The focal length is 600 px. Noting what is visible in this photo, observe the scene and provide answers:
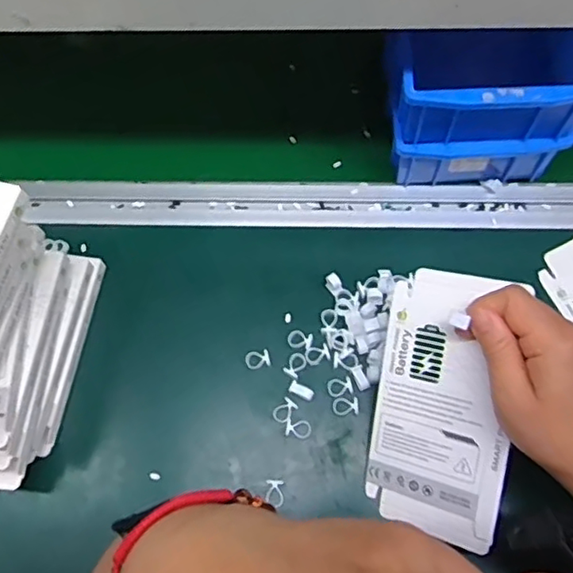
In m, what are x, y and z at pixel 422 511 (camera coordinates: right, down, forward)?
(0.091, 0.150, 0.401)

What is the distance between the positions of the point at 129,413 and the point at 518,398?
10.88 inches

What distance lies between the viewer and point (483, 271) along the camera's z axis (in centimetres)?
47.3

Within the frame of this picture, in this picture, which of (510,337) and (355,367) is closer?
(510,337)

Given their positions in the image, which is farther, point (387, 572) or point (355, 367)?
point (355, 367)

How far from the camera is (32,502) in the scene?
42.3 cm

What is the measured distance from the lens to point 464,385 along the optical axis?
0.39 metres

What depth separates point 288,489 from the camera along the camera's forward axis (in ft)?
1.39

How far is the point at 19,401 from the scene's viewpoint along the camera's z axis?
403 mm

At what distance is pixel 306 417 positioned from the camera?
0.44 metres

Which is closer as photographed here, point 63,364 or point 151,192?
point 63,364

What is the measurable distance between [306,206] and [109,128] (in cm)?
26.3

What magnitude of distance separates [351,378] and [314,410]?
0.04 meters

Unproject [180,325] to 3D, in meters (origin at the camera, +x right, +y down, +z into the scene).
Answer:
(-0.084, 0.031, 0.475)

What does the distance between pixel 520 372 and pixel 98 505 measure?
0.30 metres

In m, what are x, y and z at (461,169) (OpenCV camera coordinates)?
(0.146, -0.098, 0.502)

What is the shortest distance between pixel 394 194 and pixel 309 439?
0.21 meters

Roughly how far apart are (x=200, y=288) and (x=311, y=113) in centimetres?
21.0

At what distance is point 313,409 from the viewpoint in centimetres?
44.1

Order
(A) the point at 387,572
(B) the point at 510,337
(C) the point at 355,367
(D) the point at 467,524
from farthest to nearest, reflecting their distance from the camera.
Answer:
1. (C) the point at 355,367
2. (D) the point at 467,524
3. (B) the point at 510,337
4. (A) the point at 387,572

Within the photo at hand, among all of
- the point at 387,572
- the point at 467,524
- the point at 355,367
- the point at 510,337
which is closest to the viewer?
the point at 387,572

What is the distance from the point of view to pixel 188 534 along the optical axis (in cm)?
19.4

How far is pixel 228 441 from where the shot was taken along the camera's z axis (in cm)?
44.2
